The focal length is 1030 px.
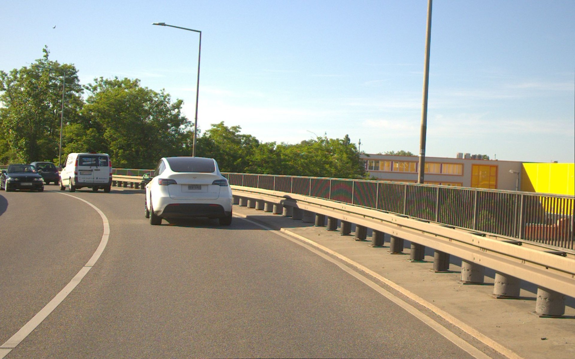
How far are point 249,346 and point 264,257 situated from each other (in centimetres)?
783

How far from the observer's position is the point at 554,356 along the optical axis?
784 centimetres

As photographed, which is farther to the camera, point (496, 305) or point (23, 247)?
point (23, 247)

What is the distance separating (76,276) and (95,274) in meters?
0.32

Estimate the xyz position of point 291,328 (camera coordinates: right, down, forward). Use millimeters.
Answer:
(51, 1393, 9399)

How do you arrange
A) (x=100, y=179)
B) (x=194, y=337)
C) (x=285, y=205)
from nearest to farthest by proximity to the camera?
(x=194, y=337), (x=285, y=205), (x=100, y=179)

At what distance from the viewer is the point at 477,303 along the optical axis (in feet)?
35.2

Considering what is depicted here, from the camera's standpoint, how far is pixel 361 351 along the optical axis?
833cm

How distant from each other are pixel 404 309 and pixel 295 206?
1594cm

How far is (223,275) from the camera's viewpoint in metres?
13.7

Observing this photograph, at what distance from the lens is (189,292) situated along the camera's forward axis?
1203 centimetres

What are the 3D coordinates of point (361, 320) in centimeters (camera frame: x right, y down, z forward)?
(76, 142, 1014)

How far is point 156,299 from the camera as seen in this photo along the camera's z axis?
1123 cm

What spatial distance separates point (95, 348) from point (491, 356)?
3.20 m

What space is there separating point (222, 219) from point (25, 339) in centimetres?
1443

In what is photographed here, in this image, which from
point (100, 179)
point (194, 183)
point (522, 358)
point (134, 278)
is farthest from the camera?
point (100, 179)

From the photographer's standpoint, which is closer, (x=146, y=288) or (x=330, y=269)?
(x=146, y=288)

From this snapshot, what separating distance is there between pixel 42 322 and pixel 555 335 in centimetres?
465

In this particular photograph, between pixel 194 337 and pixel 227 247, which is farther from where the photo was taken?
pixel 227 247

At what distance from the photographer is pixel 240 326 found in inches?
376

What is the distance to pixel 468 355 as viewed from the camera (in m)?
8.34

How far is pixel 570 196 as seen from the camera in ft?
54.2

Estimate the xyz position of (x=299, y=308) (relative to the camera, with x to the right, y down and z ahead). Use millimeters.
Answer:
(144, 1386, 10790)
